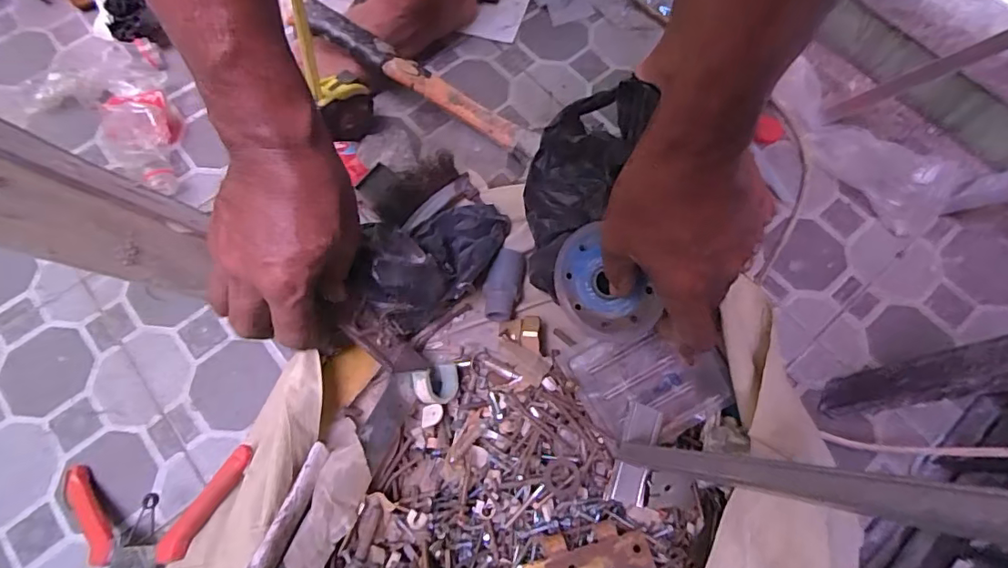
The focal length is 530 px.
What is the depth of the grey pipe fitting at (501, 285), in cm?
49.5
